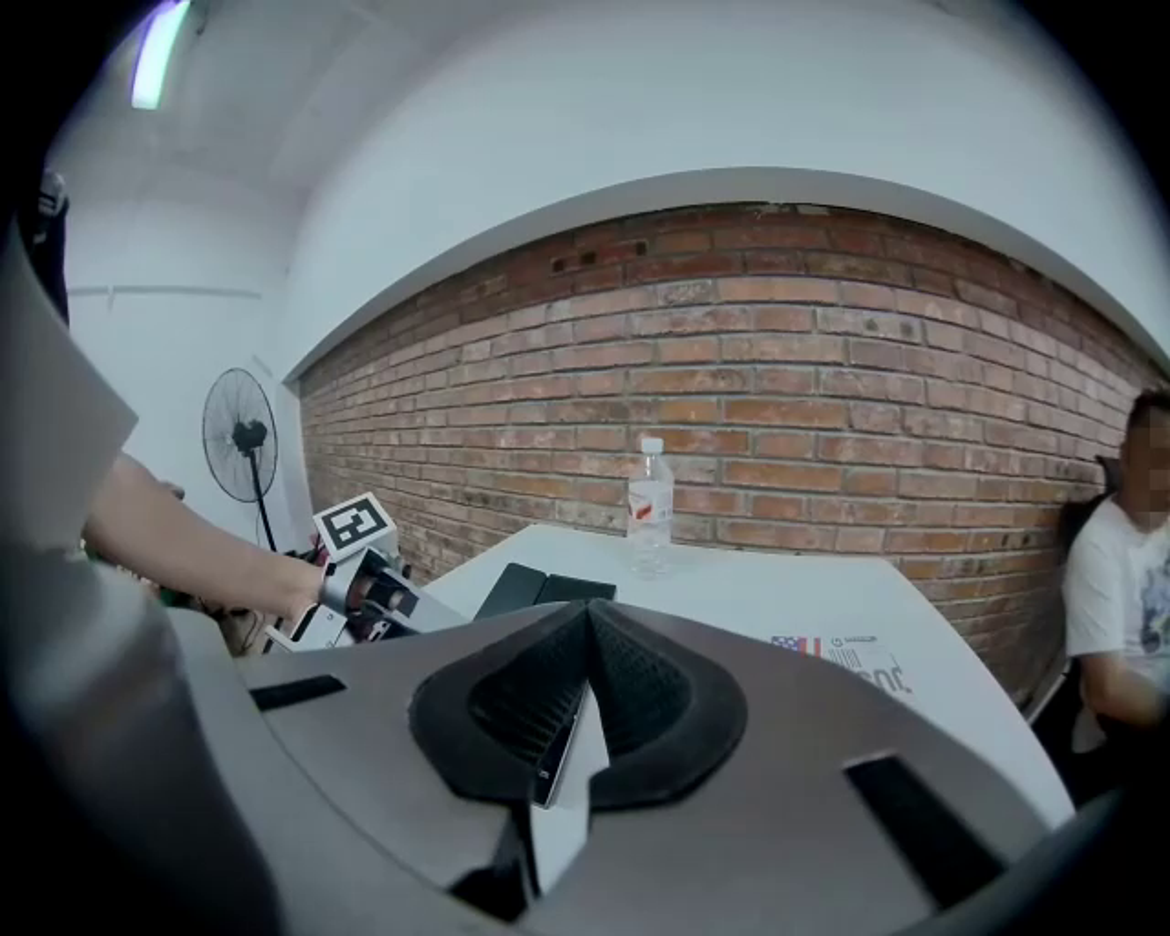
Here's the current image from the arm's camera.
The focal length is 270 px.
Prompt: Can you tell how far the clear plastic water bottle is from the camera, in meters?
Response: 0.399

